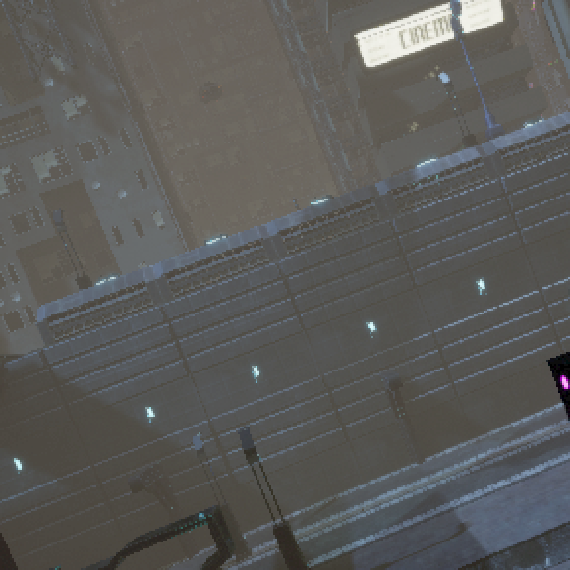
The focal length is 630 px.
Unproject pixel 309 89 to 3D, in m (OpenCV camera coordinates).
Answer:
(2.43, -14.68, 51.80)

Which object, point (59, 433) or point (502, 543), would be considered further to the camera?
point (59, 433)

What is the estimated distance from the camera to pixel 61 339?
33.0 metres

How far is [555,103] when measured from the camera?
63189 millimetres

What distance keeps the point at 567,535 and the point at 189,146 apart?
63828 mm

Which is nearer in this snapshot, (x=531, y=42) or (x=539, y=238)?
(x=539, y=238)

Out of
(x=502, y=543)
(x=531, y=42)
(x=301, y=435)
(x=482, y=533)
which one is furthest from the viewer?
(x=531, y=42)

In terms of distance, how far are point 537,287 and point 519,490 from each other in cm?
1423

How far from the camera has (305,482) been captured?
3089cm

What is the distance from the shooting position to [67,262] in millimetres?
48974

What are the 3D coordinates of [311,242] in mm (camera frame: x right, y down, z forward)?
(1575, -1931, 32501)

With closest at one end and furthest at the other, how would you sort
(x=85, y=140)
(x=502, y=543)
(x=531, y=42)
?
(x=502, y=543) < (x=85, y=140) < (x=531, y=42)

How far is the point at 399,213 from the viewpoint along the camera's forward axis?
1271 inches

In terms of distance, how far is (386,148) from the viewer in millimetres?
44118

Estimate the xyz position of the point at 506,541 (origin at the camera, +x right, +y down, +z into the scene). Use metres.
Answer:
(6.32, 7.34, 16.39)

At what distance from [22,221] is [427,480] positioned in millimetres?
34434

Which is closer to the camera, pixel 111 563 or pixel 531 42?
pixel 111 563

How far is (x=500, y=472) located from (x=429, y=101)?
1143 inches

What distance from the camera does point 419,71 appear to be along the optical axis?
151 ft

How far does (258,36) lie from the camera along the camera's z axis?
7445 centimetres

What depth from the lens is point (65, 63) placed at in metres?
48.8

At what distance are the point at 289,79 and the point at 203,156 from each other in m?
12.4

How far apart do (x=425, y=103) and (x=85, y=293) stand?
84.5 ft
